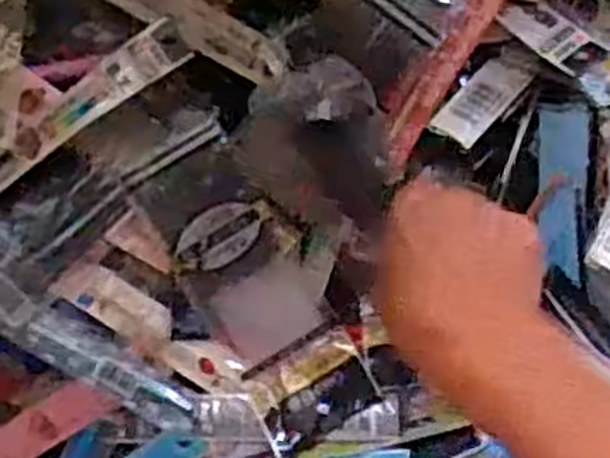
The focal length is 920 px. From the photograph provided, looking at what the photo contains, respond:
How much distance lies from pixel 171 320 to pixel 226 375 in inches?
1.68

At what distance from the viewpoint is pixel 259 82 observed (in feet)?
1.67

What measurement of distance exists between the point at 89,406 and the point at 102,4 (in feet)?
0.71

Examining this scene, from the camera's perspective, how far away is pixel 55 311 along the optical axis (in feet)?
1.68

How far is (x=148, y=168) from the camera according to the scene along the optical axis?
0.52 metres

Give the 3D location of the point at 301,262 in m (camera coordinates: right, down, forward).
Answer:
(-0.002, 0.019, 0.522)

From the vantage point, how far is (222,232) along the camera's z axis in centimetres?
50.6

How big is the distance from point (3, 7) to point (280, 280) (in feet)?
0.66

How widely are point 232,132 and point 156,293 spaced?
97 millimetres

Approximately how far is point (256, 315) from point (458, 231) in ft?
0.47

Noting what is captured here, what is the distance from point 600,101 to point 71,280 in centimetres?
29.4

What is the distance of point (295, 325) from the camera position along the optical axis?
0.51 meters

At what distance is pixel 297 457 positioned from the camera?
19.45 inches

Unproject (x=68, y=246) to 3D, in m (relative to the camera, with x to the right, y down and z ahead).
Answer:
(-0.128, 0.010, 0.515)

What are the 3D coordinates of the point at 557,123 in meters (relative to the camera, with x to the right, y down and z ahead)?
(0.132, -0.055, 0.477)

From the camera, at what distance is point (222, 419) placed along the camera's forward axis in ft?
1.66

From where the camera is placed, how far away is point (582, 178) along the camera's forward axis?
47.7 centimetres

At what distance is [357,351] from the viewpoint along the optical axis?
49.7 cm
